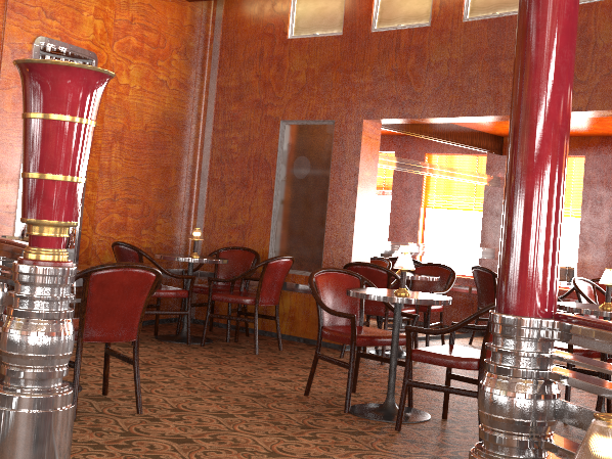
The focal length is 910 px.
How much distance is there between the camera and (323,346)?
818cm

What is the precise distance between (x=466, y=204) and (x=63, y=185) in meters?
6.70

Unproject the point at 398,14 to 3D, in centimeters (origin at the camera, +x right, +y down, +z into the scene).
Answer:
(81, -188, 784)

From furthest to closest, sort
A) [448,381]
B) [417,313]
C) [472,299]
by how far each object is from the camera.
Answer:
[472,299] > [417,313] > [448,381]

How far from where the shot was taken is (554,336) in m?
2.98

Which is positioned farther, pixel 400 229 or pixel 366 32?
pixel 400 229

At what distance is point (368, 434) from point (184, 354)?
259 centimetres

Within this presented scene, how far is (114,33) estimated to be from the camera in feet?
25.9

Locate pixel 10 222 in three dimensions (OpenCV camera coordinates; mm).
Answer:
(-2219, -58, 6923)

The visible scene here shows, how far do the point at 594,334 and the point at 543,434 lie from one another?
0.42 m

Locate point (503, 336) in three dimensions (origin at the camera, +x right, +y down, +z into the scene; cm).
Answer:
(66, 36, 302)

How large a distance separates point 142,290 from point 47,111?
5.34 ft

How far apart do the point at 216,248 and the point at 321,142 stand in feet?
5.17

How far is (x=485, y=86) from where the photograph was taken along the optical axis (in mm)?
7087

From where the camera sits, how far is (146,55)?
832cm

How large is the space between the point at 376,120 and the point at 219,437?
406 cm

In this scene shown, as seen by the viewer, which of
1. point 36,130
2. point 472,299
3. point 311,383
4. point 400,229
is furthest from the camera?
point 472,299

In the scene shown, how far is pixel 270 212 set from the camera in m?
8.66

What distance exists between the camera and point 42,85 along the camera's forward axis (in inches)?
136

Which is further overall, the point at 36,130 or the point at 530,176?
the point at 36,130

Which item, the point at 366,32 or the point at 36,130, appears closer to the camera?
the point at 36,130

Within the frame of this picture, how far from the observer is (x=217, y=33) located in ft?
30.0

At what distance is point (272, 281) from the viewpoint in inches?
295
